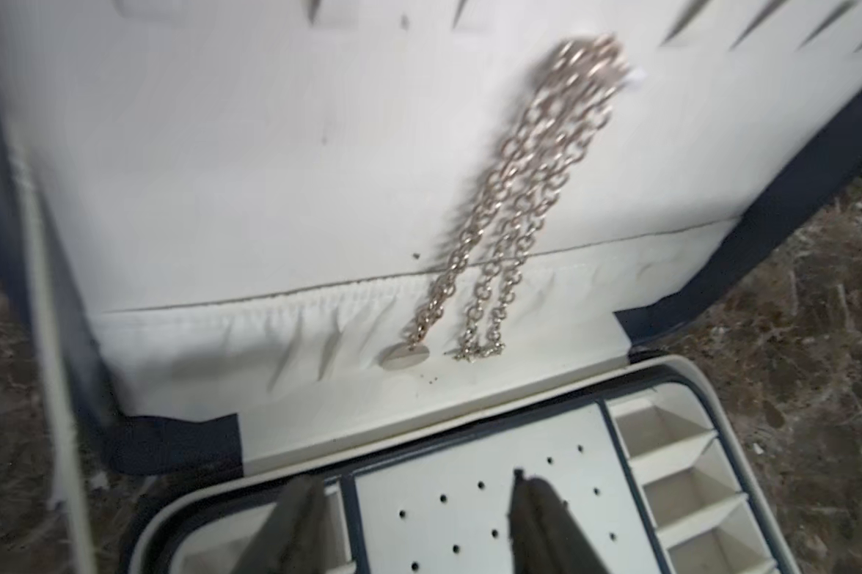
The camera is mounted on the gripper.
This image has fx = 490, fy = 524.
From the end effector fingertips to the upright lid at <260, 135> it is 7.3 cm.
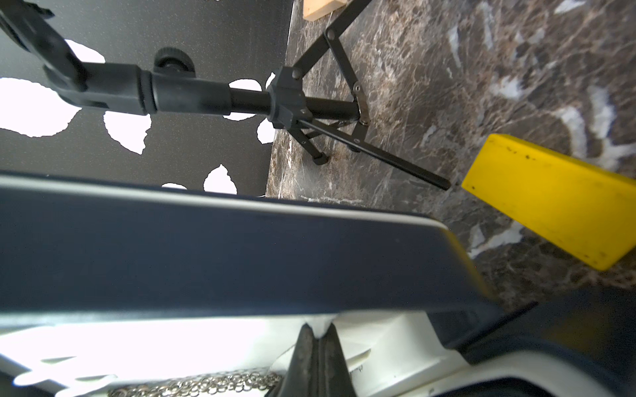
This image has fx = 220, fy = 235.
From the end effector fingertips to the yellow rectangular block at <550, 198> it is 11.0 cm.
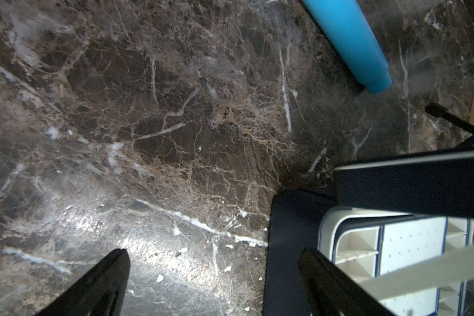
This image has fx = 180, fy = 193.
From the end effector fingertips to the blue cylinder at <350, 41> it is 24.6 cm.
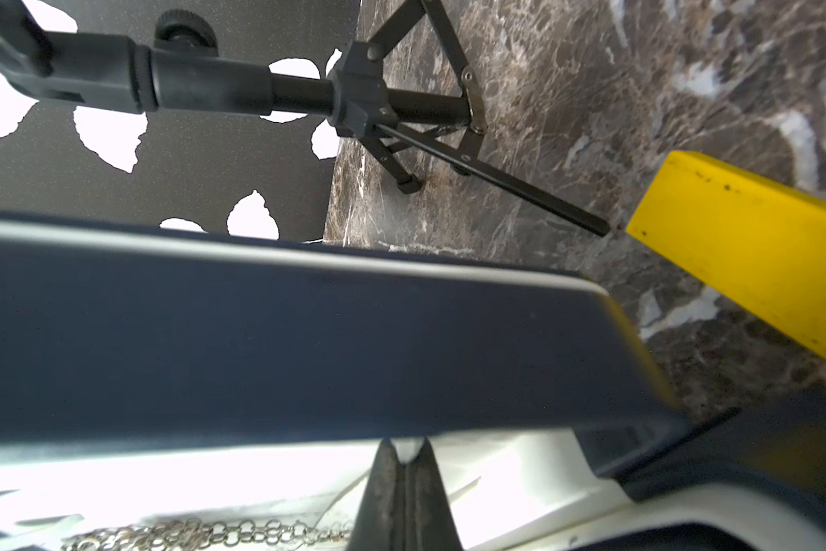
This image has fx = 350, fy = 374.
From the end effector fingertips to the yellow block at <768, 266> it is 10.9 cm.
